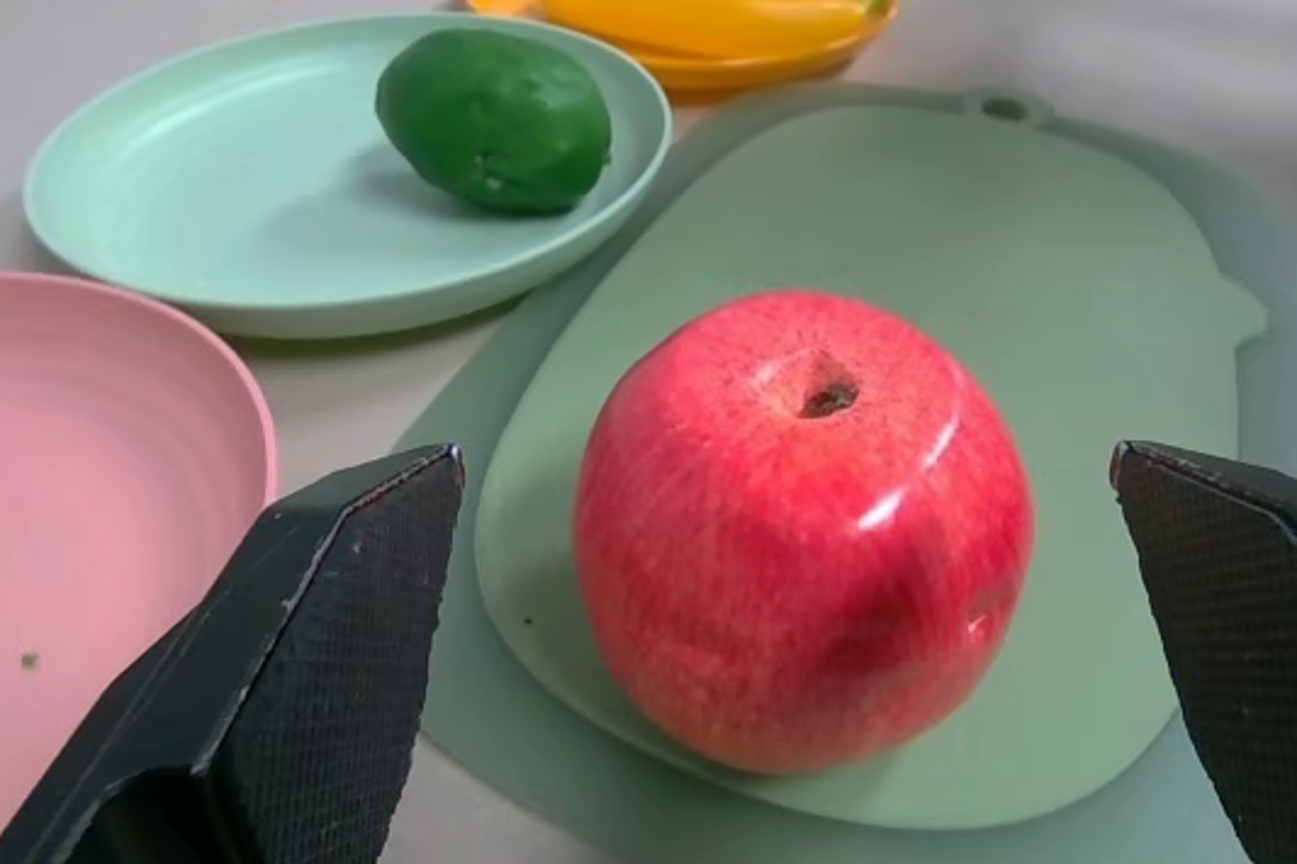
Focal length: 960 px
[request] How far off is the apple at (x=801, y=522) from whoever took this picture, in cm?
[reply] 13.3 cm
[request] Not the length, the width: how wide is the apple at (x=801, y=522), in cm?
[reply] 7.3 cm
